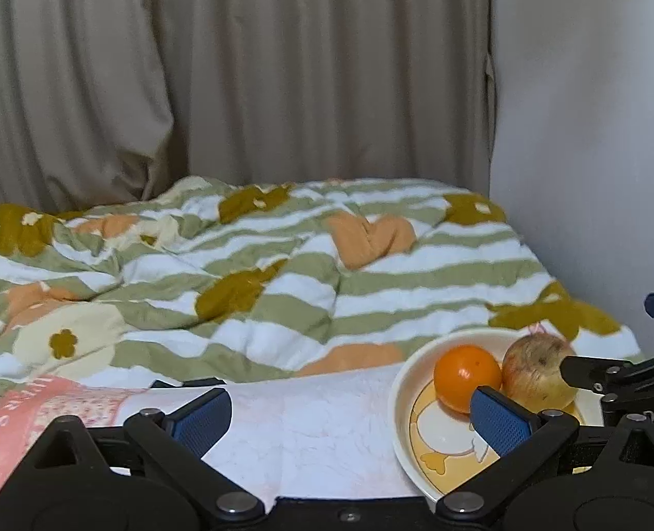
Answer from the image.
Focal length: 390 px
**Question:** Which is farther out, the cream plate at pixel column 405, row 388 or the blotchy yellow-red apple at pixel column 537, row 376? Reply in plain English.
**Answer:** Comparing how far the cream plate at pixel column 405, row 388 and the blotchy yellow-red apple at pixel column 537, row 376 are from the camera, the farther is the cream plate.

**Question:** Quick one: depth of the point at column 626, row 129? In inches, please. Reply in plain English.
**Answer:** The point at column 626, row 129 sits 23.8 inches from the camera.

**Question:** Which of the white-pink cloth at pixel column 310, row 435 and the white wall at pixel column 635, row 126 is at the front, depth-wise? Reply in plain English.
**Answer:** When the white-pink cloth at pixel column 310, row 435 and the white wall at pixel column 635, row 126 are compared by distance to the camera, the closer is the white-pink cloth.

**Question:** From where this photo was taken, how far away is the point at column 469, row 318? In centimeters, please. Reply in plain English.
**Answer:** The point at column 469, row 318 appears at a camera distance of 59.4 centimeters.

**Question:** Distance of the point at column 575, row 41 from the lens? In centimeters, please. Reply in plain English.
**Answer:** Looking through the camera, the point at column 575, row 41 is about 68.6 centimeters away.

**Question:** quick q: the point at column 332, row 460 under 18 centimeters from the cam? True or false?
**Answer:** False

